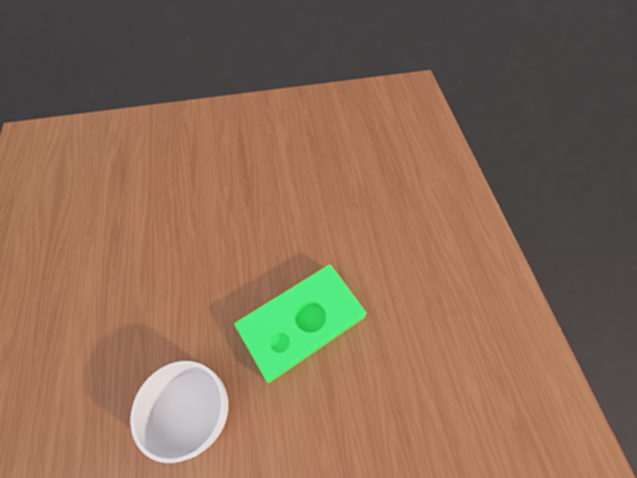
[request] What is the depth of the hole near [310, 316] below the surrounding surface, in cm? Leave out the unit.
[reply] 1.2
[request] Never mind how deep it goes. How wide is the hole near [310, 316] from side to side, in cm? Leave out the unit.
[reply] 2.6
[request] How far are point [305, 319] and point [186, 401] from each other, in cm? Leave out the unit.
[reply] 10.9
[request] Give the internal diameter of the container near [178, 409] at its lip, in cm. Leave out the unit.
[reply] 5.9
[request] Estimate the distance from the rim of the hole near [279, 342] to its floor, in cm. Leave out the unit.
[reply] 0.5
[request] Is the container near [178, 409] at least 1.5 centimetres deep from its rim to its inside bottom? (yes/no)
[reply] Yes
